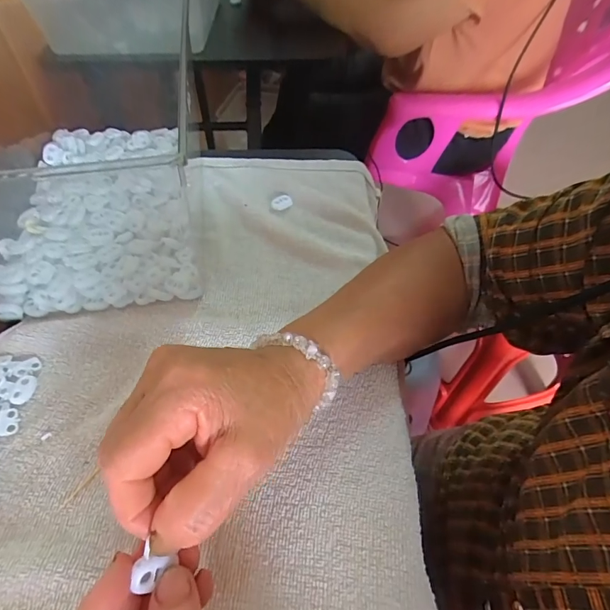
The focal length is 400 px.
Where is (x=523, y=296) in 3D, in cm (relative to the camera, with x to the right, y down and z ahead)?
(14.9, -0.6, 28.1)

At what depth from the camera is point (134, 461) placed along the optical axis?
0.154m

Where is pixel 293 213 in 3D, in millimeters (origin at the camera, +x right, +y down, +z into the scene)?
(-13, -92, 399)

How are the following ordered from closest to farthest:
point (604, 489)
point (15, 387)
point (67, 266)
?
1. point (604, 489)
2. point (15, 387)
3. point (67, 266)

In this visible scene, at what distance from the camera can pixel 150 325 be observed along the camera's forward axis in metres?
0.313

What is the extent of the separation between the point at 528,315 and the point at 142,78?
0.668 m

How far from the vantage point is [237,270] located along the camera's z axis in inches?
13.98

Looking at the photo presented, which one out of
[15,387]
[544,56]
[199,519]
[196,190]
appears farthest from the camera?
[544,56]

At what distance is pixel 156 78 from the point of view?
24.93 inches

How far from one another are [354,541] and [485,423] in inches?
10.63

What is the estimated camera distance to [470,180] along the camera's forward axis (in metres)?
1.091

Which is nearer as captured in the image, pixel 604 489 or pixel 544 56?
pixel 604 489

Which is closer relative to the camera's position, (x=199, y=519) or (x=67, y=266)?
(x=199, y=519)

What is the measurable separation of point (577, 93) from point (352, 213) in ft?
2.063

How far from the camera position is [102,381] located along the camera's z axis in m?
0.288

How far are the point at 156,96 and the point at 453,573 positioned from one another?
0.759 meters

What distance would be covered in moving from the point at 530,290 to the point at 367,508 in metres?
0.178

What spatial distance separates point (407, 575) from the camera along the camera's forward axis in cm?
22.4

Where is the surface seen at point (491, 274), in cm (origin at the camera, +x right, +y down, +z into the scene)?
(13.3, -2.2, 29.4)

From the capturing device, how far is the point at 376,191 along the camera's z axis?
46.9 cm

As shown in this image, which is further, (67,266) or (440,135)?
(440,135)

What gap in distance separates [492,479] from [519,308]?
0.161 metres

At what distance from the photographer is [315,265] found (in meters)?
0.359
